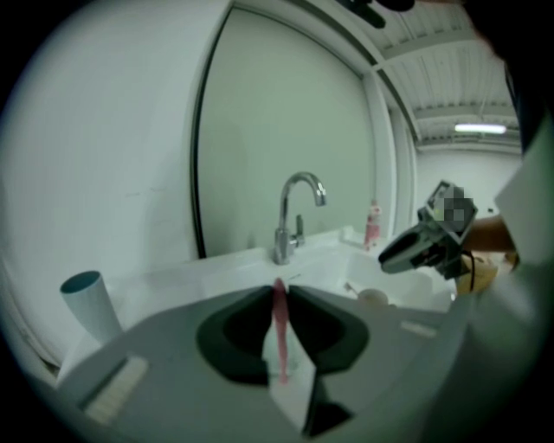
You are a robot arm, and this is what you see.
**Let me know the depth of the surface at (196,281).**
Around 28.2 cm

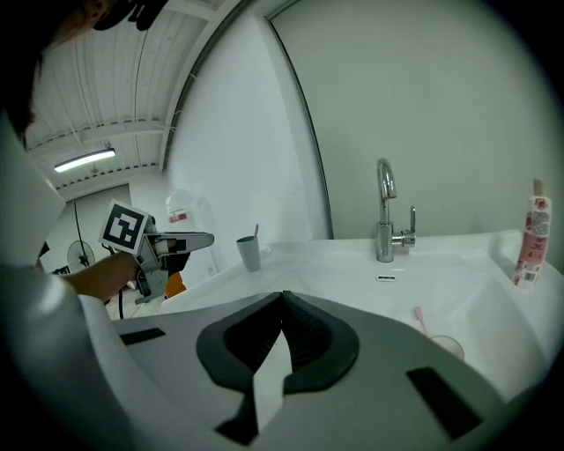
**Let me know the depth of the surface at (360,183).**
Around 47.0 cm

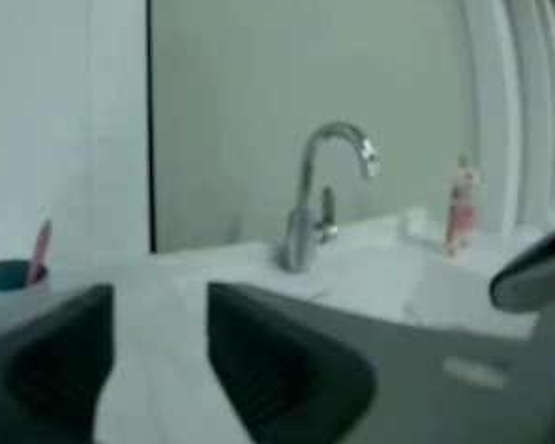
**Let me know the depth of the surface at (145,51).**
Around 34.6 cm

